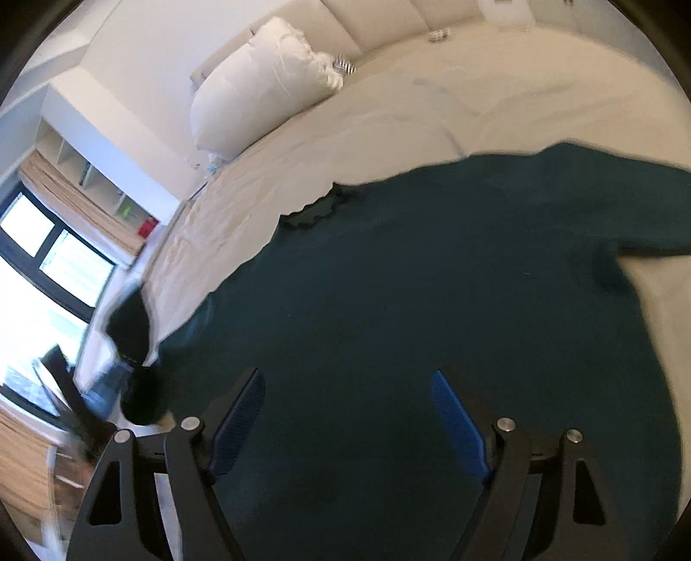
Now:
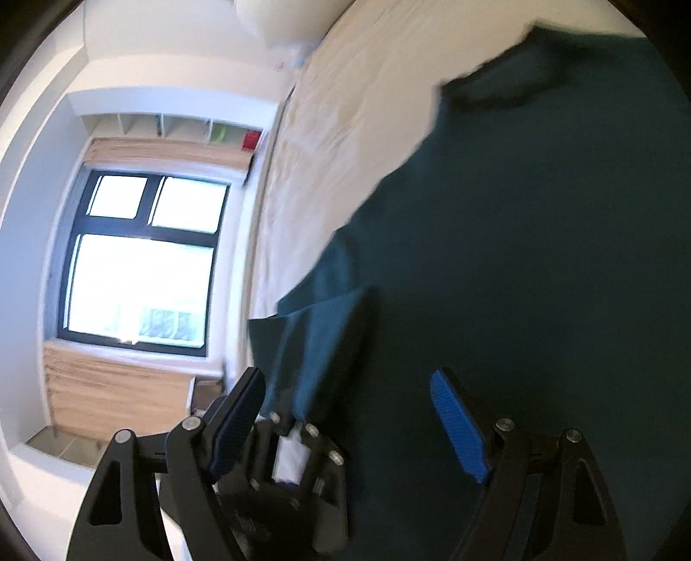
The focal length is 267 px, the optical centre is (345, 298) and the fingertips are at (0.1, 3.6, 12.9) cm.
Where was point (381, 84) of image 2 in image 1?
[258, 209]
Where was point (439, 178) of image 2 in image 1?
[267, 263]
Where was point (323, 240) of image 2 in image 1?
[199, 301]
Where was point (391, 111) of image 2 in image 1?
[257, 228]
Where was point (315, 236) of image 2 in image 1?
[193, 300]
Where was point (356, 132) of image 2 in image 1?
[234, 238]
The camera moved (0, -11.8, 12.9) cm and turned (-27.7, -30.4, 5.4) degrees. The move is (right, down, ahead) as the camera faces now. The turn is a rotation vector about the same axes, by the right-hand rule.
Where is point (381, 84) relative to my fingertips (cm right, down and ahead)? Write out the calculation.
Match in image 1: (258, 209)
Lens distortion: too large to triangulate
Depth ≈ 20.2 cm
Right of the camera ≈ 3.6 cm
Down from the camera ≈ -21.5 cm
From the fingertips = (right, down, depth) − fingertips = (3.6, -21.5, 20.2) − (0.1, 3.6, 12.9) = (3.5, -25.1, 7.3) cm
Between the fingers? no
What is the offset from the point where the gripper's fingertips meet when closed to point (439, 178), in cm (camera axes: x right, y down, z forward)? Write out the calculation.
Match in image 1: (267, 263)
Lens distortion: too large to triangulate
Depth ≈ 13.7 cm
Right of the camera ≈ 5.5 cm
Down from the camera ≈ -6.9 cm
From the fingertips = (right, down, depth) − fingertips = (5.5, -6.9, 13.7) − (0.1, 3.6, 12.9) = (5.4, -10.5, 0.8) cm
Between the fingers? no
